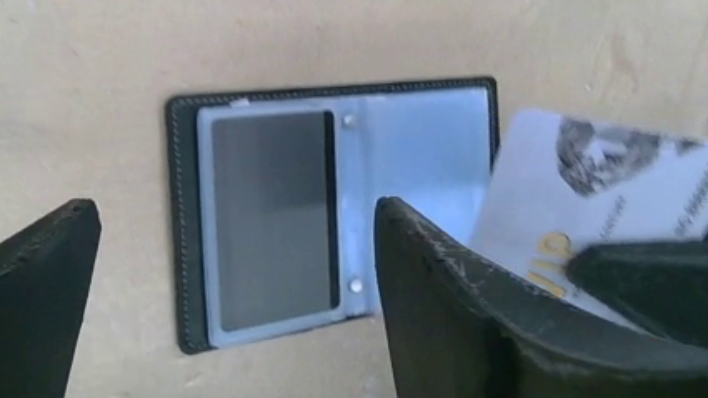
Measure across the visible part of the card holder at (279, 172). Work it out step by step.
Real span ≈ 10.0 cm
Edge pixels: (329, 86), (343, 319)
Apparent span = √((343 − 329)² + (319 − 86)²) = 233 px
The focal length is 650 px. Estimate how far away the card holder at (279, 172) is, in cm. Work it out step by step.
Distance from the camera = focal length × real span / apparent span = 650 × 10.0 / 233 = 27.9 cm
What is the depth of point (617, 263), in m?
0.166
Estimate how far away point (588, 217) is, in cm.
17.1
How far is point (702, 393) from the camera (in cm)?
4.4
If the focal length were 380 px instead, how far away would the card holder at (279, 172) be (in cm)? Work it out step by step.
Distance from the camera = focal length × real span / apparent span = 380 × 10.0 / 233 = 16.3 cm
